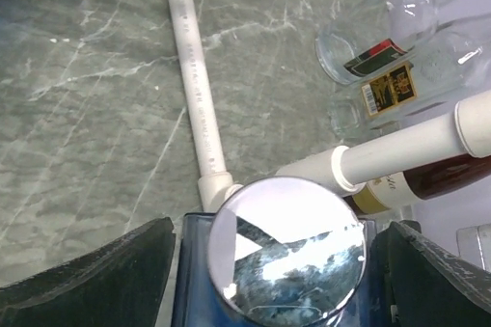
(1) After a horizontal flip of the picture, which one should I tell a viewer is the leftmost, the silver cap seen at column 287, row 240 or the wine bottle seen at column 429, row 180?
Solution: the wine bottle
(2) Suppose the wine bottle seen at column 429, row 180 gets packed so it sits right over the silver cap seen at column 287, row 240. In the photo, does the wine bottle seen at column 429, row 180 move left or right?
Solution: left
